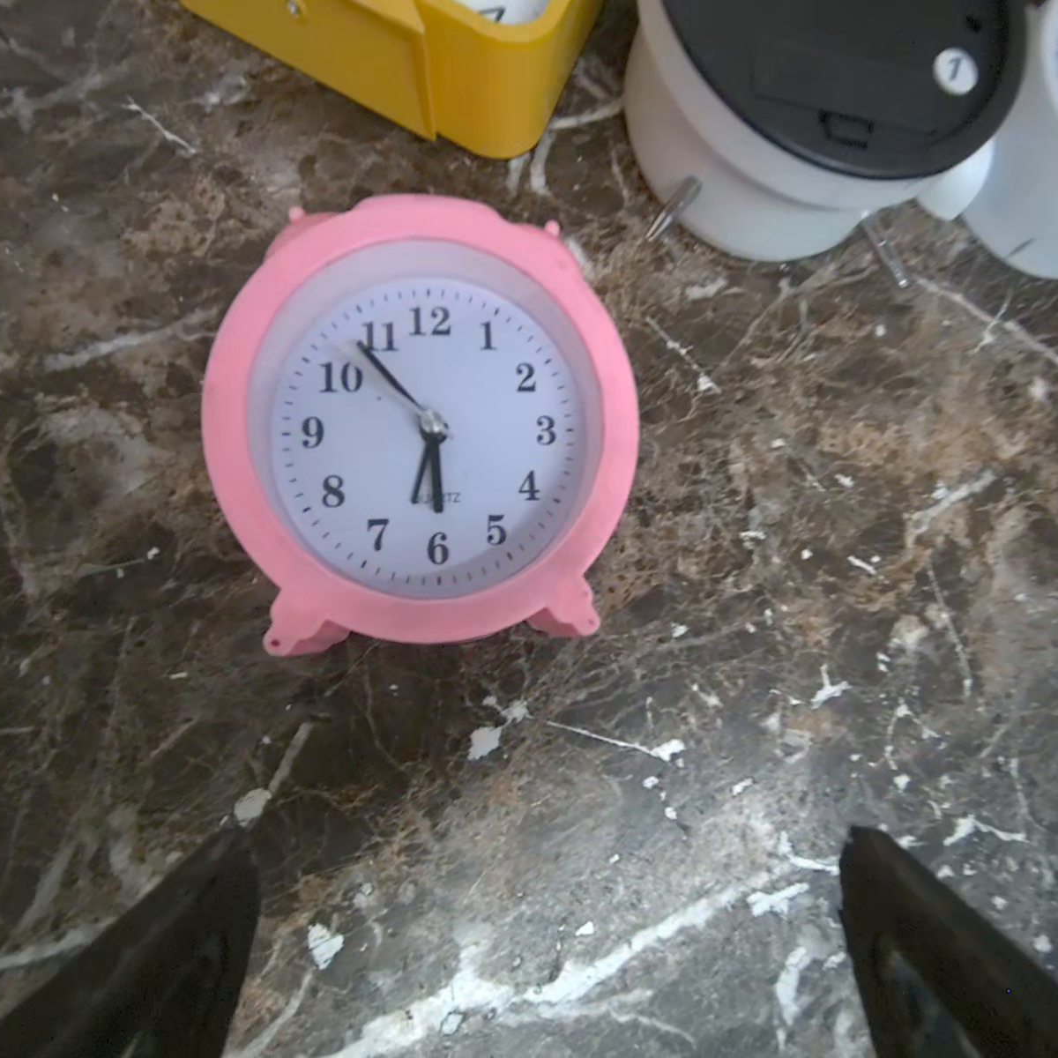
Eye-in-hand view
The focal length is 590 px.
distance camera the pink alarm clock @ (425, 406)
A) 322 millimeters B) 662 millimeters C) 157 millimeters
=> C
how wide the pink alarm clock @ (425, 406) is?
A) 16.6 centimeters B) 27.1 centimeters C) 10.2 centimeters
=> C
